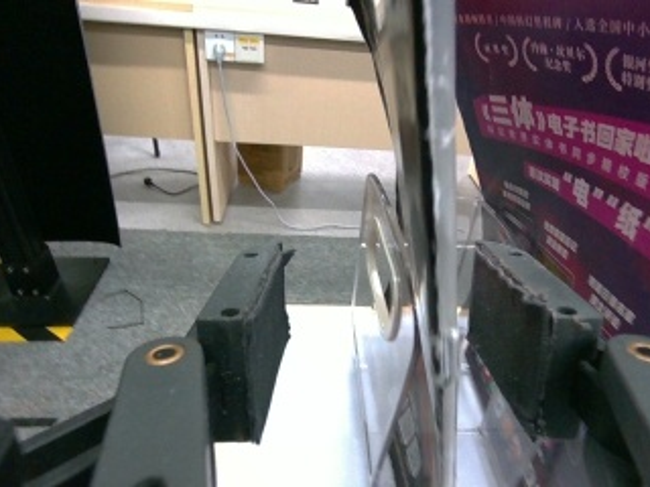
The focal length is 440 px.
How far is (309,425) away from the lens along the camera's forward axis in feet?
0.942

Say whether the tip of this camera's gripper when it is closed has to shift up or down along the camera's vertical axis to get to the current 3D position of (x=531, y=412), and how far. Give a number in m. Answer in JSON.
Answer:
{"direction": "down", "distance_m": 0.023}

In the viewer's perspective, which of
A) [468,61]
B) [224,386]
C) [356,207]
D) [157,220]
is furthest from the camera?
[356,207]

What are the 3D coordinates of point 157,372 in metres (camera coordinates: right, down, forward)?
(-0.024, 0.018, 0.064)

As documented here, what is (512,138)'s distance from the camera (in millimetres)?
223

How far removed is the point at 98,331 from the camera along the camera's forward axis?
1.203 metres

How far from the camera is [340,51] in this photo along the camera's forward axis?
1320 millimetres

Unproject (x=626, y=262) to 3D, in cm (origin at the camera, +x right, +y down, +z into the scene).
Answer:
(10.8, 0.7, 15.2)

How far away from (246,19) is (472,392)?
1.251m

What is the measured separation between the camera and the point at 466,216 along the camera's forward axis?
0.303m

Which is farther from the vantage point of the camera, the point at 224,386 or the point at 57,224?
the point at 57,224

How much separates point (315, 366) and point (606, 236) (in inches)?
8.70

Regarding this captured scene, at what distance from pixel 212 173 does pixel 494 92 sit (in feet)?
4.720

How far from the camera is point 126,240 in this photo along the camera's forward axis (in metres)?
1.548

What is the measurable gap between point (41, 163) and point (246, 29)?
2.140 ft

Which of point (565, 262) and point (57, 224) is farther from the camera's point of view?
point (57, 224)

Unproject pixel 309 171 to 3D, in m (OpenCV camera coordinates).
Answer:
(-0.070, -0.345, 2.116)

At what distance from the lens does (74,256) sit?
145.3cm

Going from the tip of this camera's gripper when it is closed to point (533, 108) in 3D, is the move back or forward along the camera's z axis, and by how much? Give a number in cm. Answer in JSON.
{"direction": "forward", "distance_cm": 8.2}

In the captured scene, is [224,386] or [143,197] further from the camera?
[143,197]

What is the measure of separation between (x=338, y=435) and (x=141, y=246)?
4.588 feet

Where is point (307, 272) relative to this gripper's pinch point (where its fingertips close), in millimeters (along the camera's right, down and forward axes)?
(-70, 90, 1353)

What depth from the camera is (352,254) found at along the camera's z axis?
1.572 meters

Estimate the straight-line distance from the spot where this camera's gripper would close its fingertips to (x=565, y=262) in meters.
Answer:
0.128

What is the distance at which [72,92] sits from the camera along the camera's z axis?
99.8cm

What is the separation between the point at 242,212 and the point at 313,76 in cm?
63.2

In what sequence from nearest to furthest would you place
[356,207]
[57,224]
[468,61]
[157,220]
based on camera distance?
[468,61] → [57,224] → [157,220] → [356,207]
